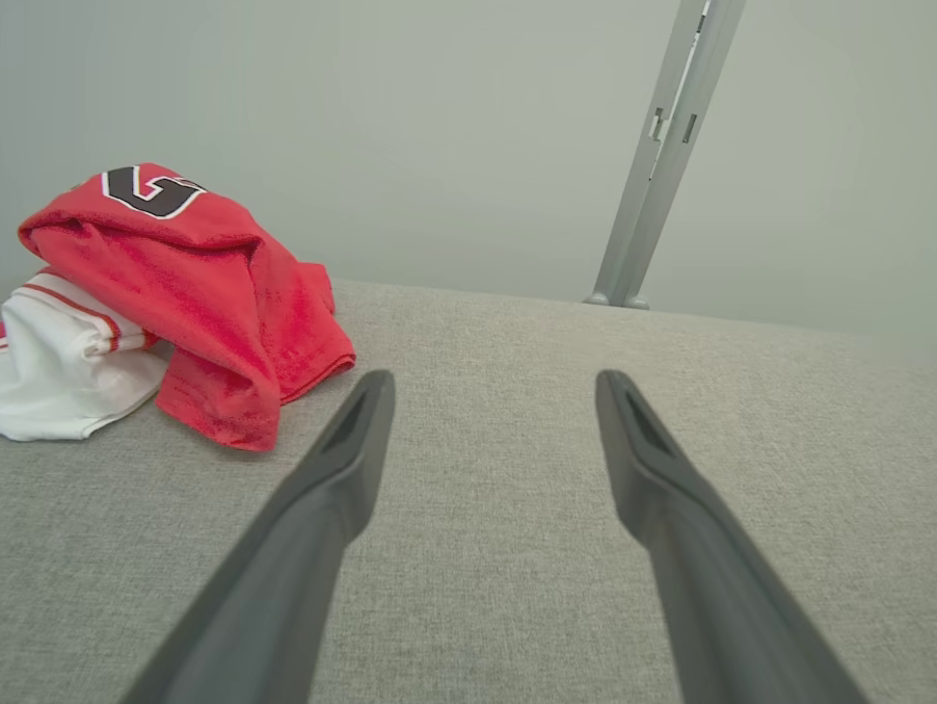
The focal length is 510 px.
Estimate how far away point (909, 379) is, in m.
0.42
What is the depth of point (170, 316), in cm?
23.1
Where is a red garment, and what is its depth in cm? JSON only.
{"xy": [142, 237], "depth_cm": 25.5}
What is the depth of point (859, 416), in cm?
34.7
